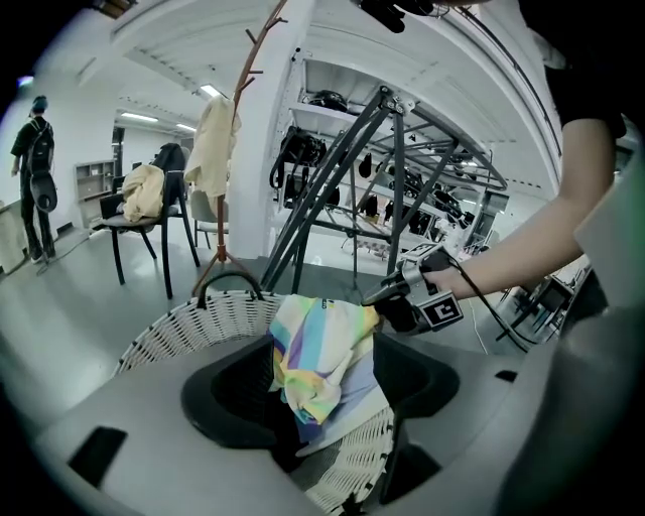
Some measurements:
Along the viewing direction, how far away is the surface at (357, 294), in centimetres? 107.0 centimetres
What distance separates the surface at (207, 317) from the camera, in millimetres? 266 millimetres
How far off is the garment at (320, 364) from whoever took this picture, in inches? 9.3 inches
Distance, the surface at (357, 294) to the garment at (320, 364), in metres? 0.875 metres
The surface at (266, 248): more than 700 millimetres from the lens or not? yes
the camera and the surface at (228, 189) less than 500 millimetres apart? no
